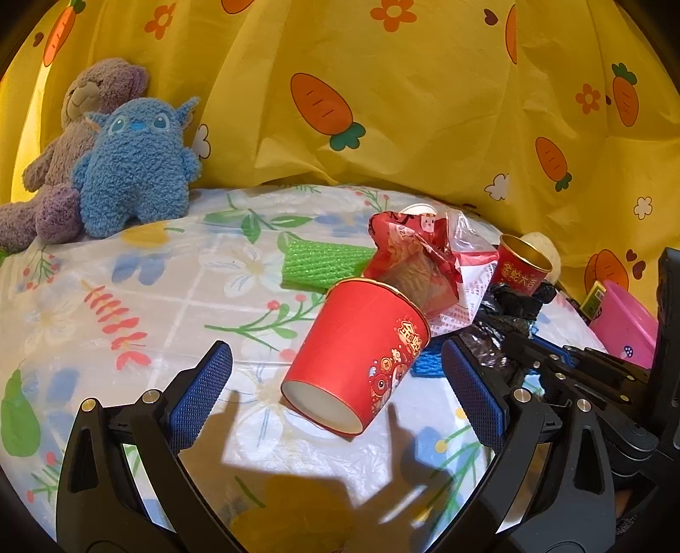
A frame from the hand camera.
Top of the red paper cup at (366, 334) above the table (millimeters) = 58
